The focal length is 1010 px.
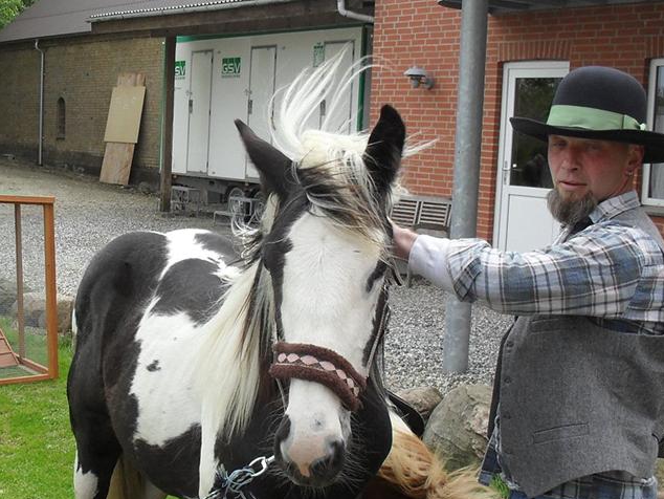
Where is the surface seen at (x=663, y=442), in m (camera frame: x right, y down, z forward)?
(0.77, 0.45, 2.41)

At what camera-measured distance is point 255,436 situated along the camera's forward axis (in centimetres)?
260

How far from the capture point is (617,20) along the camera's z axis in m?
11.0

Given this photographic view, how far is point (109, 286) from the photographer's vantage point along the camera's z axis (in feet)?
12.9

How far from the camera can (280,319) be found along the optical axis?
223cm

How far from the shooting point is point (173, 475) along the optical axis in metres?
3.30

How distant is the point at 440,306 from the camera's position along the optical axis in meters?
11.1

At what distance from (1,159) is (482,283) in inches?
1108

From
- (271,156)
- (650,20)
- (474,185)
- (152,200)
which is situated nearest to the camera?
(271,156)

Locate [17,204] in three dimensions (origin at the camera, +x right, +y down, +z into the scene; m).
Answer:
(-2.44, -0.35, 7.66)

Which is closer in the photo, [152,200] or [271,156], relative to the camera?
[271,156]

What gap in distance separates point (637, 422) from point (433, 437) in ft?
11.5

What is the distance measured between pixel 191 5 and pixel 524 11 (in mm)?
7947

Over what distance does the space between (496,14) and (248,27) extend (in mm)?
6571

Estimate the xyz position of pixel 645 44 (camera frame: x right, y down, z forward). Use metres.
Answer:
(3.15, -2.06, 10.73)

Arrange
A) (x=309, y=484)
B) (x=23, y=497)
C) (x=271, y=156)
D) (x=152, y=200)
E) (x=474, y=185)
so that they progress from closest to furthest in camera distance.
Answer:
1. (x=309, y=484)
2. (x=271, y=156)
3. (x=23, y=497)
4. (x=474, y=185)
5. (x=152, y=200)

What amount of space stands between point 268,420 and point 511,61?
1003 cm

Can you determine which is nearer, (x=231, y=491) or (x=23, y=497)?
(x=231, y=491)

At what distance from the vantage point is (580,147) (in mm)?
2338

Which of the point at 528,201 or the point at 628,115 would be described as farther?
the point at 528,201

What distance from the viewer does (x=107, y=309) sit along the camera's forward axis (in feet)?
12.7

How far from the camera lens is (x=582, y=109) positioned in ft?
7.46

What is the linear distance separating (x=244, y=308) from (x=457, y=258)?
0.65m
